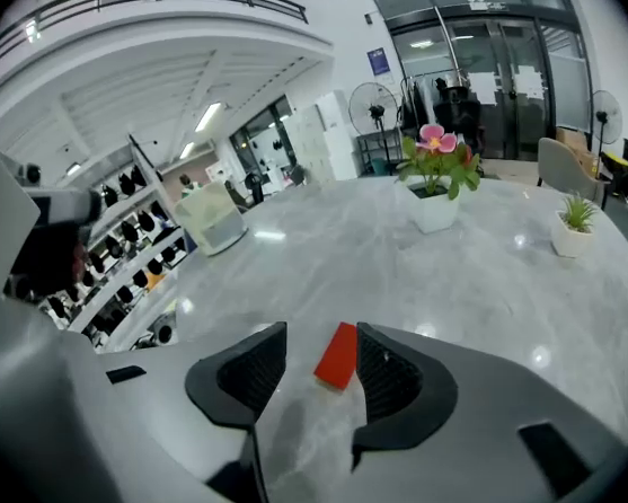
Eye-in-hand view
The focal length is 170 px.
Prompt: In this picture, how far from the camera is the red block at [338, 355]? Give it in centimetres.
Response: 15.2

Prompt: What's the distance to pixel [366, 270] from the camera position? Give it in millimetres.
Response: 242

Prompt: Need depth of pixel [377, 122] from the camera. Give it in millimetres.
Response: 2503

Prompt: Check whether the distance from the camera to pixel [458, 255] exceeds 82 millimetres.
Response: Yep.

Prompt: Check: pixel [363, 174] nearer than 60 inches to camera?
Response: Nope.

